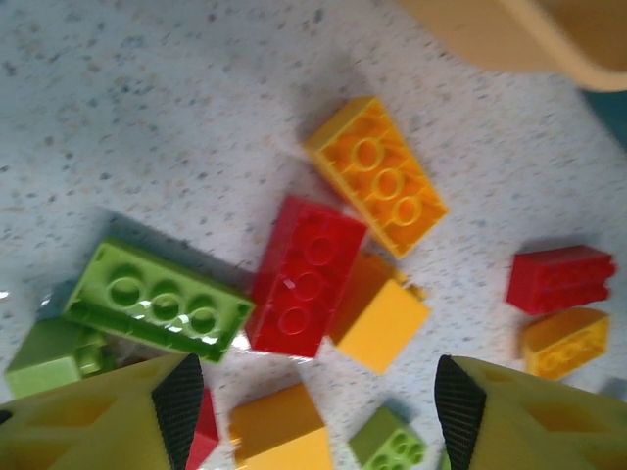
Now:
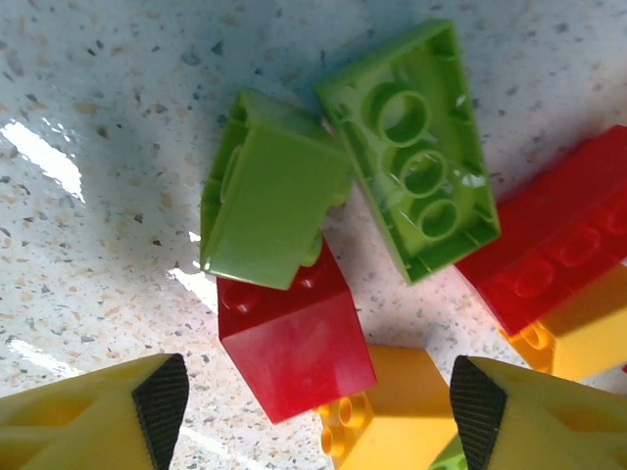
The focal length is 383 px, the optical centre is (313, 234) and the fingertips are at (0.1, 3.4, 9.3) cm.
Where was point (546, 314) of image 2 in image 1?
[325, 332]
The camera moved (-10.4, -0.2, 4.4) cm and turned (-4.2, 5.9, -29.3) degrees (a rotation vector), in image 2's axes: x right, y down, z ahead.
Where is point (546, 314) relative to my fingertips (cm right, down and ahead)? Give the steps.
Same point in image 1: (325, 332)
Lens distortion: small
With the camera's turn undone = (325, 332) rotated by (4.2, -5.9, 29.3) degrees = (245, 288)
Disparity in x = 245 - 546 = -301 px
Pixels from centre = 245 - 313 = -68 px
Depth = (focal length · move right - pixels from centre · move ahead) / disparity = (383 · (-10.4) - (-68) · 4.4) / (-301) = (-3983.2 - (-299.2)) / (-301) = -3684 / (-301) = 12.2 cm
Right of the camera = (x - centre x) · depth / focal length = (546 - 313) · 12.2 / 383 = 7.4 cm
Down from the camera = (y - centre y) · depth / focal length = (314 - 234) · 12.2 / 383 = 2.5 cm
Offset = (right, down, depth) - fingertips = (7.4, 2.5, 12.2) - (0.1, 3.4, 9.3) = (7.3, -0.9, 2.9) cm
Would the fingertips close on that exact spot? no
